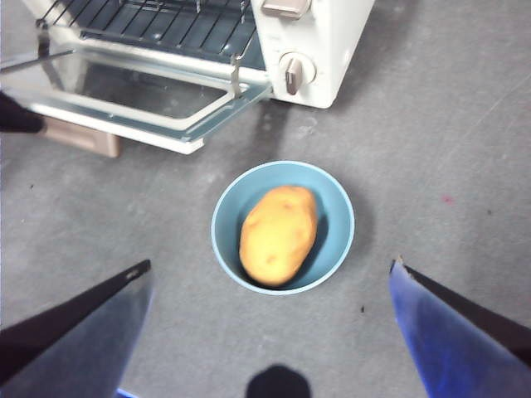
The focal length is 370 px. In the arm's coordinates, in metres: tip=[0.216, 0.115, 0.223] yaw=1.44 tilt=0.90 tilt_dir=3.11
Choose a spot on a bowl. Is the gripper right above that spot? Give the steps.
Bowl: pixel (337, 207)
Going straight down, the gripper lands at: (298, 354)
Gap right in the image ≈ 0.039 m
Gap up in the image ≈ 0.115 m
Image right, in the arm's axes = (cos(yaw), sin(yaw)) = (cos(1.44), sin(1.44)) = (0.130, 0.991)
Image up, in the arm's axes = (-sin(yaw), cos(yaw)) = (-0.991, 0.130)
Move = gap right × image right + gap up × image up = 0.039 × (0.130, 0.991) + 0.115 × (-0.991, 0.130) = (-0.109, 0.054) m
Goal = tip + move = (0.216, 0.115) + (-0.109, 0.054) = (0.107, 0.169) m
Length of the move = √((-0.109)² + 0.054²) = 0.122 m
Lined up (within 0.02 m)? 0.122 ≥ 0.02, so no
